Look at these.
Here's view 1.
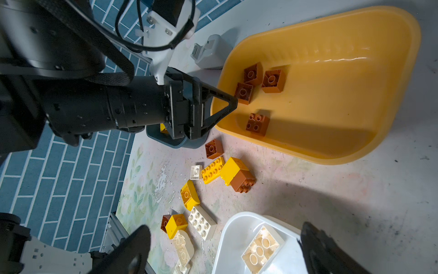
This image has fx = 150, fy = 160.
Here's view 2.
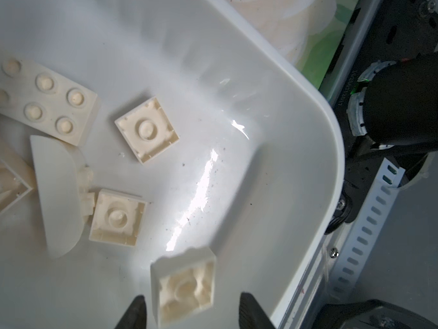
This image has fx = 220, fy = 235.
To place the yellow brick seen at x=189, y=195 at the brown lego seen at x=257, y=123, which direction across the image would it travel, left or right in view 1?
Right

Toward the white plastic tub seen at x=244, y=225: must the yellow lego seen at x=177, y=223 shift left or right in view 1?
Right

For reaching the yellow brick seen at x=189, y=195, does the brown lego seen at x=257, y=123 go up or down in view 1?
Down

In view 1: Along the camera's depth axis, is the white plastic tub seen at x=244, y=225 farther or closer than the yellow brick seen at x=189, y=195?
Closer

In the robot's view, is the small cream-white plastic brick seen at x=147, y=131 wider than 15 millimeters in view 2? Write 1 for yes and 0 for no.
1

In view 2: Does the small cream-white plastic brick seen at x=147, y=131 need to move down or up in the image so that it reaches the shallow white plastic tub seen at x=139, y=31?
Up

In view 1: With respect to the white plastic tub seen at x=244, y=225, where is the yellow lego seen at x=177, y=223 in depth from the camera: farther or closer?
Farther

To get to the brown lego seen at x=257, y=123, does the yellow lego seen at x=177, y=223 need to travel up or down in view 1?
Up

